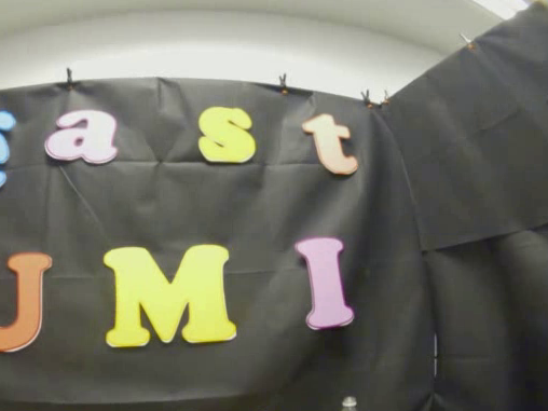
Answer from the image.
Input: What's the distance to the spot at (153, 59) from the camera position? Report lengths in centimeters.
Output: Maybe 138.6 centimeters.
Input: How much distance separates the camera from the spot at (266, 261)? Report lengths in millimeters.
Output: Depth: 1012 millimeters.
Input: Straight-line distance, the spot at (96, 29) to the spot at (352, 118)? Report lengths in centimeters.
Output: Close to 133.3 centimeters.
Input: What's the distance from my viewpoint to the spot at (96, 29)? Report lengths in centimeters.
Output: It's roughly 148.2 centimeters from the lens.
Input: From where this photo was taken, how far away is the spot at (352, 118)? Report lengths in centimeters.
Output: 143.2 centimeters.
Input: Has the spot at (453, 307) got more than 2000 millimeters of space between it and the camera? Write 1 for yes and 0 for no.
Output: 0
